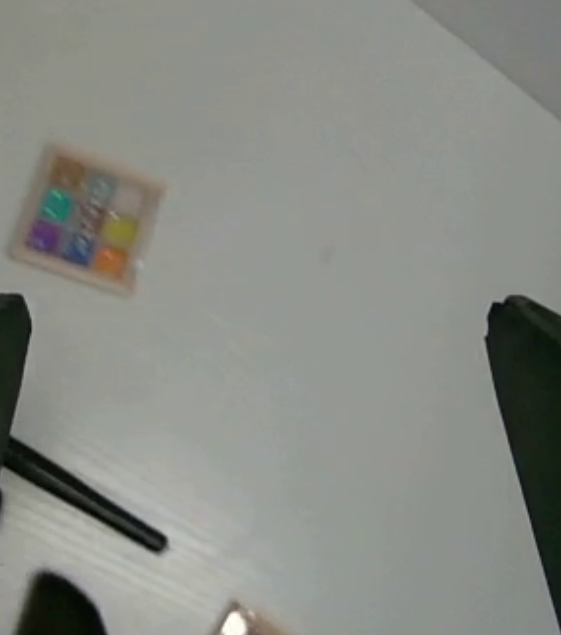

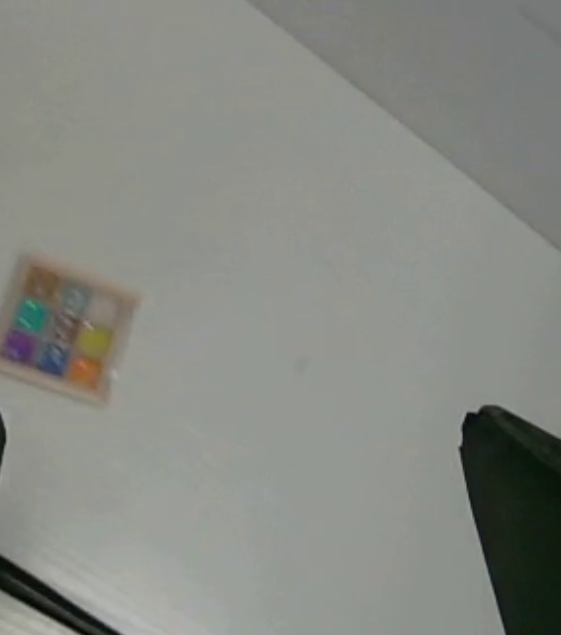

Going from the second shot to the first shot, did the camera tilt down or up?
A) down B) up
A
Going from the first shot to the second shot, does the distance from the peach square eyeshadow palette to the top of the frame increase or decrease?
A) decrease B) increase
B
